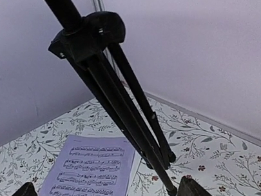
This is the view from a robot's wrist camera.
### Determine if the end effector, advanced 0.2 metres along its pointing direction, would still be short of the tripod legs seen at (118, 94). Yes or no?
no

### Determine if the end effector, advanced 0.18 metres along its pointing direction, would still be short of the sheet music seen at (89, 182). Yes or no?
yes

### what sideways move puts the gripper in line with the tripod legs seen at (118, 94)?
right by 1.0 centimetres

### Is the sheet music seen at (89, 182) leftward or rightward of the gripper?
left

